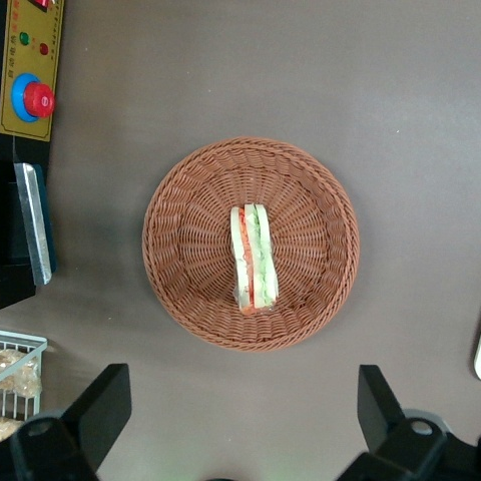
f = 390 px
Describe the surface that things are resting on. A smooth, plain grey surface
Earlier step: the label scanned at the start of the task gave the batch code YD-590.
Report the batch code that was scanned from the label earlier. YD-590
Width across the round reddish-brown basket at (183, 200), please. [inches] 11.6
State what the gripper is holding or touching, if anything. The gripper isn't holding or touching anything.
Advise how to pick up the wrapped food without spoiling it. Grip gently, avoid squashing it
